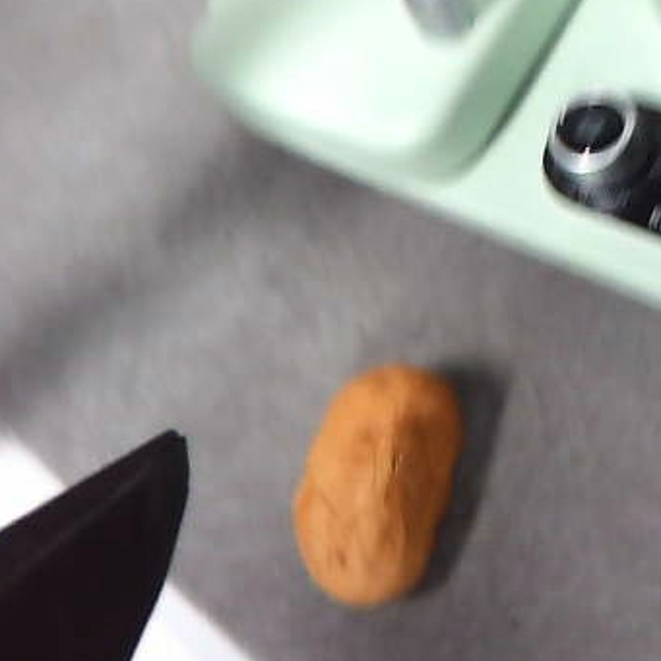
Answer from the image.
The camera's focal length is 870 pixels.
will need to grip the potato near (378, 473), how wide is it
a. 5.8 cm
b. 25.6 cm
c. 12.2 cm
a. 5.8 cm
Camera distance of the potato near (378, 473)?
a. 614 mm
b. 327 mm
b. 327 mm
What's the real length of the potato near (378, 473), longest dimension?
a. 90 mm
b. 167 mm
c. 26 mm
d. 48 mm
a. 90 mm
